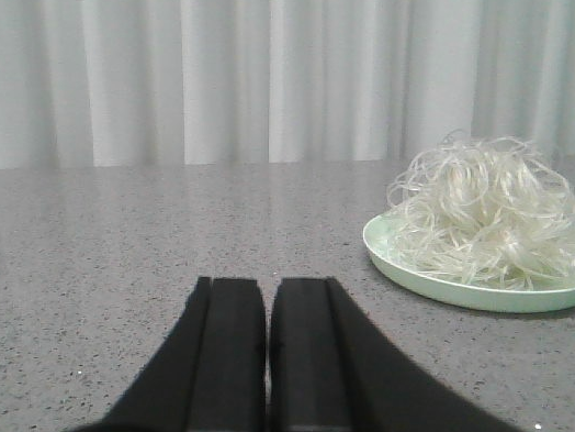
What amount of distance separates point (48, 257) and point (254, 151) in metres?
0.407

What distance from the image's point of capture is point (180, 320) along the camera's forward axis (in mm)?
97

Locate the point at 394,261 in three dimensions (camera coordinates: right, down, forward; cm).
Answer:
(8.1, 3.4, 41.6)

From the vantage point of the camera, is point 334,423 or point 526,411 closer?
point 334,423

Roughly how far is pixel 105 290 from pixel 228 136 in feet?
1.452

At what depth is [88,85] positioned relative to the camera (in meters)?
0.756

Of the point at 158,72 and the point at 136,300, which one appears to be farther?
the point at 158,72

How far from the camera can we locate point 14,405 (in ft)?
0.909

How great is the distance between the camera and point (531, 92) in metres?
0.812

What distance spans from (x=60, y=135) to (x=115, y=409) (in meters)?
0.789

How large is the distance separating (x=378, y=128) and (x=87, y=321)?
0.560 m

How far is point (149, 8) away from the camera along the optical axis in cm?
73.8

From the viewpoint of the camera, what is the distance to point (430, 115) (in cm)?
81.1

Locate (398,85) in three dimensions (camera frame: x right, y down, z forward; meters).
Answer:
(0.168, -0.197, 0.811)

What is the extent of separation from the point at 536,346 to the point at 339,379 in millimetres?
284

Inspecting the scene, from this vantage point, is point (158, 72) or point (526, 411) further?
point (158, 72)

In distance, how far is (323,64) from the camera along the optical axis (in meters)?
0.787

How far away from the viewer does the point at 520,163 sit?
0.392 metres

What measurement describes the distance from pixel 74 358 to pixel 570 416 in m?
0.264

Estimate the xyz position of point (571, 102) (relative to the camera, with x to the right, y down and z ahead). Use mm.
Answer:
(428, -171, 826)

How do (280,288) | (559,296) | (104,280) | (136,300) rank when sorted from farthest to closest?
(104,280)
(136,300)
(559,296)
(280,288)

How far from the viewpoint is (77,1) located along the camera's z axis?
2.359ft

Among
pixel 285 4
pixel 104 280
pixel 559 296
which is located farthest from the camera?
pixel 285 4
